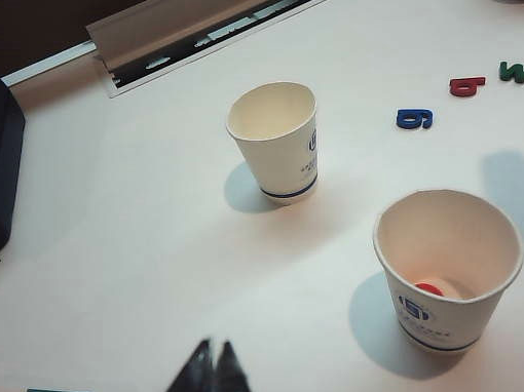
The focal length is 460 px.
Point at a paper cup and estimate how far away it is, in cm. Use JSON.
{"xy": [448, 270], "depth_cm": 30.4}
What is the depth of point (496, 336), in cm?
28.8
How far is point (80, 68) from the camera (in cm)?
67.9
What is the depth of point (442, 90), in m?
0.461
